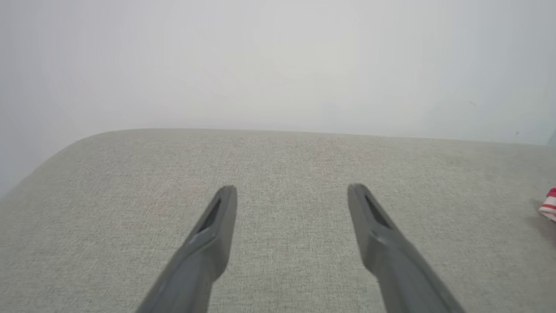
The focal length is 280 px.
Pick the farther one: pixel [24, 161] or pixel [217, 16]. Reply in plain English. Comparing how far pixel [24, 161] and pixel [217, 16] are from the camera, the farther is pixel [24, 161].
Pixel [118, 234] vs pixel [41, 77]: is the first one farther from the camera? no
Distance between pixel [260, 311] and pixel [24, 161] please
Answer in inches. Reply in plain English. The straight-line distance between pixel [260, 311] and pixel [24, 161] is 30.0 in.
